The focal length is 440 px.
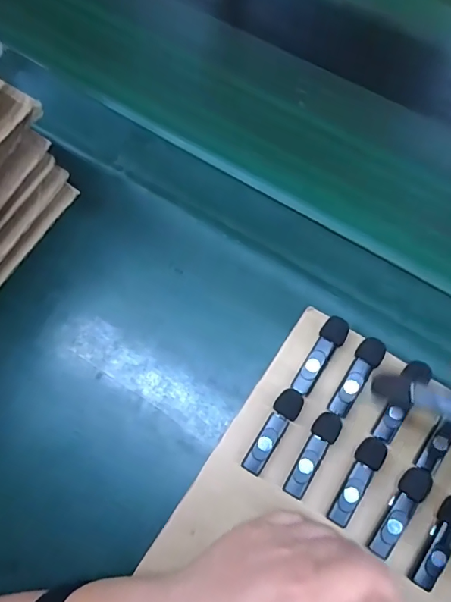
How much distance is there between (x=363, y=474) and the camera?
0.30 m

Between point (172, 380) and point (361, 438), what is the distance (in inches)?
5.92

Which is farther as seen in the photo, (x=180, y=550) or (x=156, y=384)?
(x=156, y=384)

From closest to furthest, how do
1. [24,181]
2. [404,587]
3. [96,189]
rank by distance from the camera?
[404,587] → [24,181] → [96,189]

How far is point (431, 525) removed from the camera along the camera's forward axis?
11.52 inches

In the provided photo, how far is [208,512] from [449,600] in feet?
0.57

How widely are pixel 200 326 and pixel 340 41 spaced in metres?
0.49

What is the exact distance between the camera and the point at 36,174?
355mm

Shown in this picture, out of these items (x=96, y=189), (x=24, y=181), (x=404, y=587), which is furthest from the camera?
(x=96, y=189)

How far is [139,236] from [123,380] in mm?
123

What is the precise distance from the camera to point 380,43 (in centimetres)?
60.0

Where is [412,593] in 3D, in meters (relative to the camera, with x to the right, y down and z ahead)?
(0.130, 0.203, 0.287)

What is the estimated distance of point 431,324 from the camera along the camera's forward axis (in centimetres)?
35.0

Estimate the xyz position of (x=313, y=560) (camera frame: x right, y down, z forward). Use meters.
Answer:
(0.045, 0.133, 0.215)

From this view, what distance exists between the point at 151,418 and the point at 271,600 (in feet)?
0.54

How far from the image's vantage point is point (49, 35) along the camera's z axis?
1.545ft

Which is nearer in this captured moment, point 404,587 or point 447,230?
point 404,587

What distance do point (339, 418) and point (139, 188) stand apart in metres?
0.26

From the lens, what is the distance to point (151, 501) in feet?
1.03

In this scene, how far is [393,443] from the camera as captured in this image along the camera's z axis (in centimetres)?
31.2

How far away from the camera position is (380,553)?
11.15 inches

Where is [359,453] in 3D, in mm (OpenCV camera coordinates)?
(97, 110, 306)

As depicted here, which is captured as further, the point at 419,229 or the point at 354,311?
the point at 419,229
